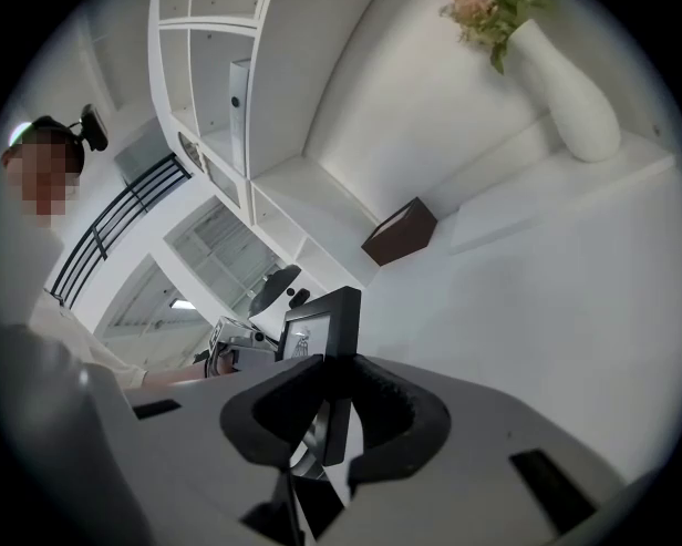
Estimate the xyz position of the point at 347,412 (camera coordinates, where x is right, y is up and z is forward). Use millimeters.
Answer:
(4, -97, 96)

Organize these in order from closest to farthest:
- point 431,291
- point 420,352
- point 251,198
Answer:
point 420,352 → point 431,291 → point 251,198

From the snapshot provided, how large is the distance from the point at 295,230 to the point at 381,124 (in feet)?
1.833

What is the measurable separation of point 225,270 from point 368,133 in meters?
3.972

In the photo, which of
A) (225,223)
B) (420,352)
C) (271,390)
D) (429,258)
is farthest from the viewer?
(225,223)

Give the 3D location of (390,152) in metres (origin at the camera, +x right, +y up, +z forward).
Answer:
(0.139, 0.341, 0.401)

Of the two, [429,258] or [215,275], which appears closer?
[429,258]

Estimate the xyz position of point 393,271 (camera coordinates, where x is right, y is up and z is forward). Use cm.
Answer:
(14.8, 0.3, 45.7)

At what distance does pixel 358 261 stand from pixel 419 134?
404 millimetres

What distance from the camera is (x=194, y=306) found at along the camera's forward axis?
133.7 centimetres

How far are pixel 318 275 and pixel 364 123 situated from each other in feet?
1.972

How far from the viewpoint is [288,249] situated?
2.403ft

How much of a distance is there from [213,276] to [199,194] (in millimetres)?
2172

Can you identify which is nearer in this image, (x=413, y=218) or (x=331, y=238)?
(x=413, y=218)

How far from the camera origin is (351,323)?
10.9cm

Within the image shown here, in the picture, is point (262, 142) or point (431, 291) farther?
point (262, 142)

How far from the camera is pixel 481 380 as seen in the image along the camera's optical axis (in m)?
0.111

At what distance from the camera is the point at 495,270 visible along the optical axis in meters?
0.179

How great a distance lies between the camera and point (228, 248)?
3.098 meters

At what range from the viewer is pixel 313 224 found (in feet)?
1.674

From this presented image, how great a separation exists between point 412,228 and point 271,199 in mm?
417

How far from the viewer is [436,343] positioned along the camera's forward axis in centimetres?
18.7

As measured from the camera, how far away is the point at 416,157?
1.213 feet
